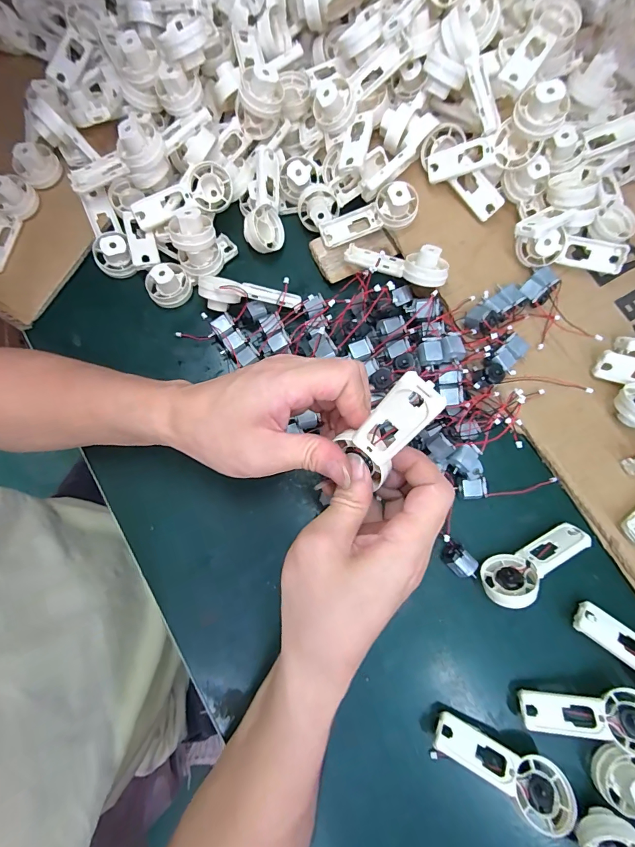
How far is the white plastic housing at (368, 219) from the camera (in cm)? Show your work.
Opposite edges: (325, 246), (416, 193)
Real span: about 9.8 cm
Apparent span = sqrt((416 - 325)^2 + (246 - 193)^2) = 105 px
Focal length: about 390 px
Depth = focal length * real span / apparent span = 390 * 9.8 / 105 = 36.4 cm
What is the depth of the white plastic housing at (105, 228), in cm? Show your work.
Opposite edges: (91, 192), (120, 279)
Real span: about 8.7 cm
Apparent span = sqrt((120 - 91)^2 + (279 - 192)^2) = 92 px
Depth = focal length * real span / apparent span = 390 * 8.7 / 92 = 36.9 cm
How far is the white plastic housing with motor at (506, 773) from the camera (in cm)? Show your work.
Opposite edges: (438, 716), (576, 822)
Real span: about 12.5 cm
Apparent span = sqrt((576 - 438)^2 + (822 - 716)^2) = 174 px
Depth = focal length * real span / apparent span = 390 * 12.5 / 174 = 28.0 cm
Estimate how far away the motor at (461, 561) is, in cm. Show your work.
Opposite edges: (443, 546), (475, 577)
Real span: about 3.6 cm
Apparent span = sqrt((475 - 443)^2 + (577 - 546)^2) = 45 px
Depth = focal length * real span / apparent span = 390 * 3.6 / 45 = 31.2 cm
